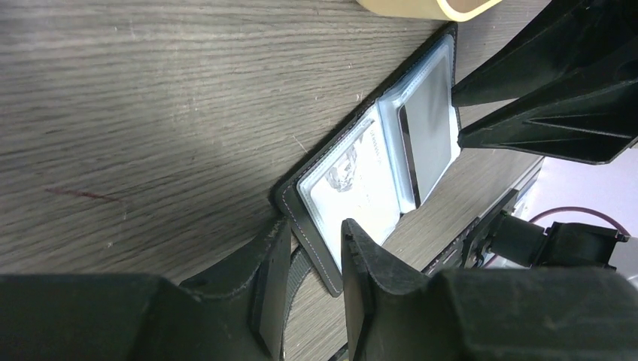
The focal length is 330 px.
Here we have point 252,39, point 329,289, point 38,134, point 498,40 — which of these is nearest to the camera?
point 38,134

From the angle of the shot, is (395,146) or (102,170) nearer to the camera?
(102,170)

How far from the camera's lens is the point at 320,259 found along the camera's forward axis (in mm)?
177

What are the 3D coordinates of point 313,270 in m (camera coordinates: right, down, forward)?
(-0.003, 0.050, 0.185)

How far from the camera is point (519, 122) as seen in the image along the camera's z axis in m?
0.173

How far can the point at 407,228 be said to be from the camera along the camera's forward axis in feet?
0.870

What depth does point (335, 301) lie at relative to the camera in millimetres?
218

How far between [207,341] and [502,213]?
0.517 m

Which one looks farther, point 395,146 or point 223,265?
point 395,146

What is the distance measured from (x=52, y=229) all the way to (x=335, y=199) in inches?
4.37

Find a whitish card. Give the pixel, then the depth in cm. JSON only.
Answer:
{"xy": [353, 187], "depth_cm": 17.1}

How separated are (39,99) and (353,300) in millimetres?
91

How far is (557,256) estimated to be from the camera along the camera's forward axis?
1.318 feet

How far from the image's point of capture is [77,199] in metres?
0.087

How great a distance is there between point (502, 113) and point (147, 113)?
0.169 meters

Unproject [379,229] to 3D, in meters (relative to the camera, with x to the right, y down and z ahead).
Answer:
(0.038, 0.030, 0.206)

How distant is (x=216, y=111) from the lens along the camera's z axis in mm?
108

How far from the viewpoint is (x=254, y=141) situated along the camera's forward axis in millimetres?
123
